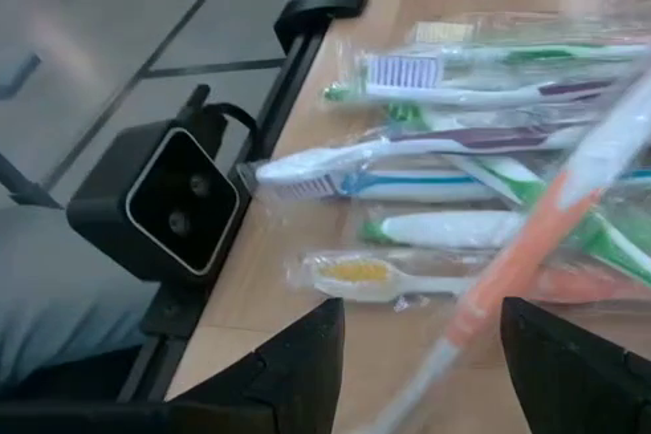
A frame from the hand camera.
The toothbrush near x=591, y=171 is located 0.06 metres from the end effector's fingertips.
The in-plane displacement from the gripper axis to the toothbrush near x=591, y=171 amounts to 0.05 metres to the right and 0.03 metres up.
